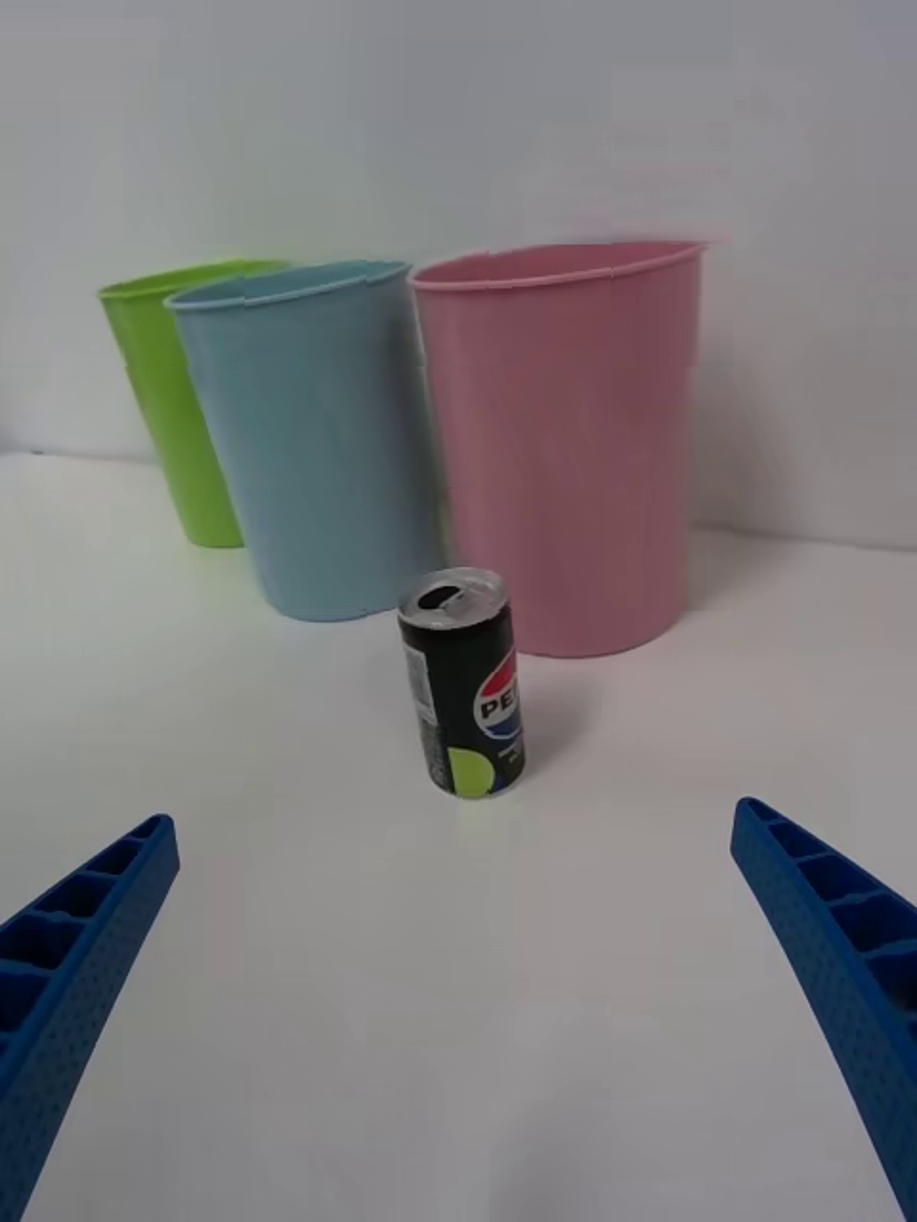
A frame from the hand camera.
Prompt: As seen in the photo, which lies farther from the camera: the pink bin located at (558, 443) or the can located at (461, 682)?
Response: The pink bin sits farther back.

Prompt: Does the can located at (461, 682) stretch wider than 2.9cm? Yes or no?
Response: Yes.

Prompt: Next, the distance between the can located at (461, 682) and the pink bin located at (558, 443). A rough figure will do.
Response: The distance is about 14cm.

Prompt: Work out how long the can located at (461, 682) is. A rough figure will do.
Response: Maybe 11cm.

